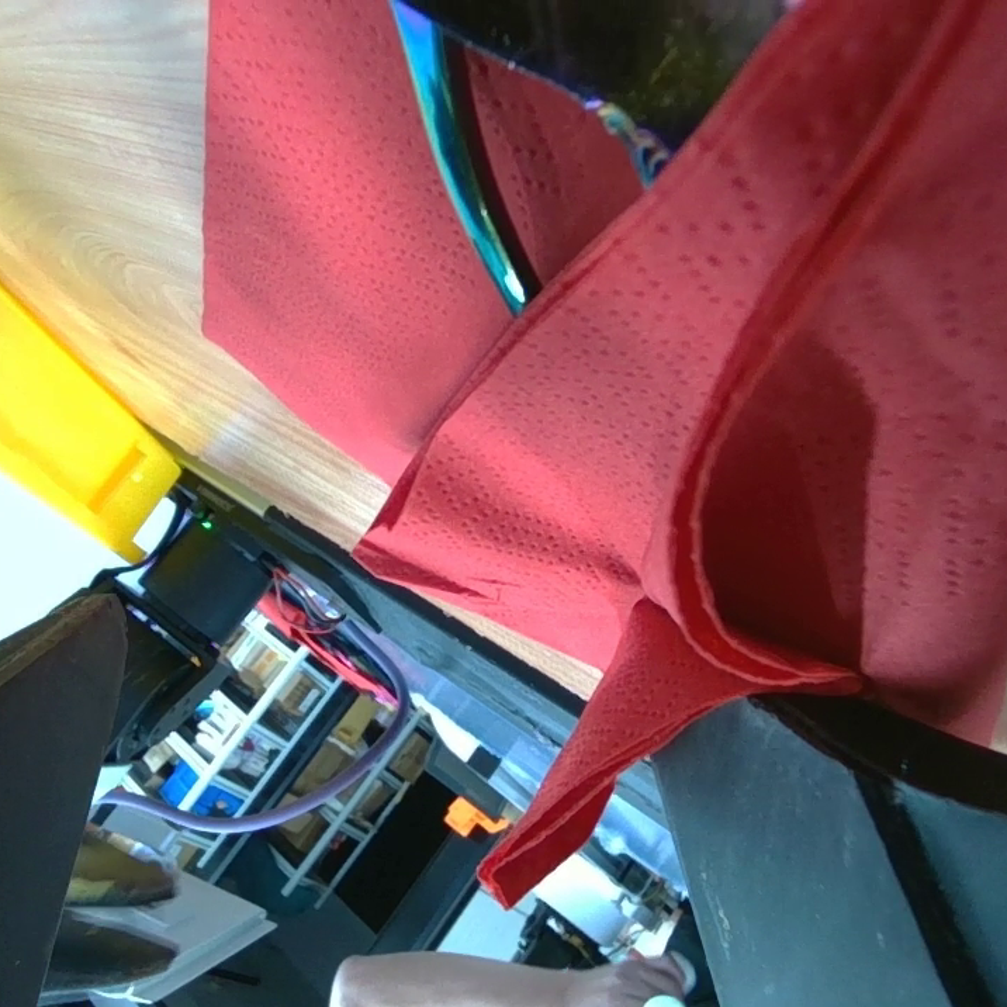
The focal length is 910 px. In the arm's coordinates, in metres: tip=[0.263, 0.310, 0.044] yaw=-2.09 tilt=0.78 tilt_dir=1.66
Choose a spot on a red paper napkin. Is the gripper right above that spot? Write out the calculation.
Red paper napkin: at (732, 462)
Spot straight below the gripper: (441, 534)
Error right in the picture ≈ 0.025 m
Error up in the picture ≈ 0.069 m
Picture right, in the arm's axes = (cos(yaw), sin(yaw)) = (cos(-2.09), sin(-2.09)) = (-0.496, -0.868)
Picture up, in the arm's axes = (-sin(yaw), cos(yaw)) = (0.868, -0.496)
Move = error right × picture right + error up × picture up = 0.025 × (-0.496, -0.868) + 0.069 × (0.868, -0.496) = (0.047, -0.056) m
Target = tip + move = (0.263, 0.310) + (0.047, -0.056) = (0.310, 0.254) m
Distance to move = √(0.047² + (-0.056)²) = 0.073 m
Lined up (within 0.02 m)? 0.073 ≥ 0.02, so no
